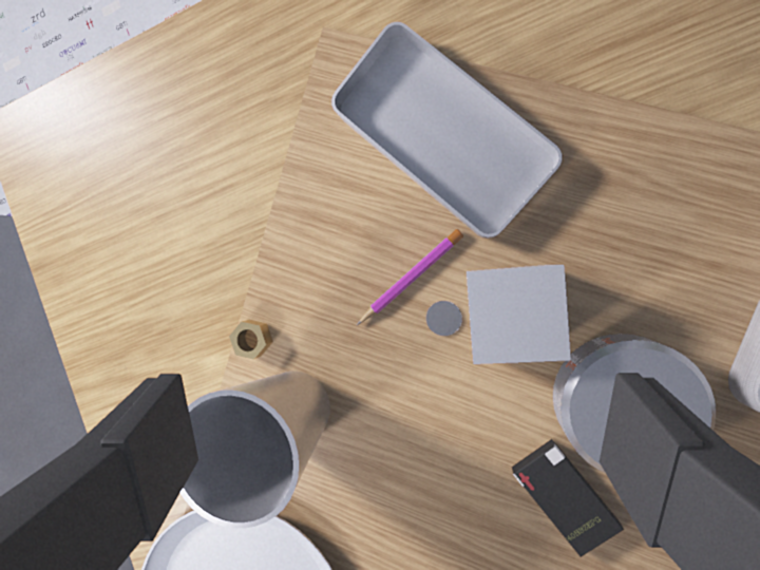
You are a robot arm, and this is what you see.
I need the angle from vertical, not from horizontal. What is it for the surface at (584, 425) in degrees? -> 90
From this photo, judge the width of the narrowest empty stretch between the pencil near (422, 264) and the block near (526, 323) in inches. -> 0.7
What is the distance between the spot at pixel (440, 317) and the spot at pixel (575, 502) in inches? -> 5.9
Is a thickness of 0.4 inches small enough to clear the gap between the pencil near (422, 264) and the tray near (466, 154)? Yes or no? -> No.
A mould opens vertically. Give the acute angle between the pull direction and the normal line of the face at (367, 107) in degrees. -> 0
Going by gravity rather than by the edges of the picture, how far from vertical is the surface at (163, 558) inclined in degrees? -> 63
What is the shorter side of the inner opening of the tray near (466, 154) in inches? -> 2.7
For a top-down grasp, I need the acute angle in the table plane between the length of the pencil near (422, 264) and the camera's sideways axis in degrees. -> 42
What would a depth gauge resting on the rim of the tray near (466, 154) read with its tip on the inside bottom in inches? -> 0.7
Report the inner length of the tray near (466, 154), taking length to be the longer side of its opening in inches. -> 5.6
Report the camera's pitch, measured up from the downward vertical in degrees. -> 11
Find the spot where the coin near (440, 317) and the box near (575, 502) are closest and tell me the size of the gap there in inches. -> 3.8
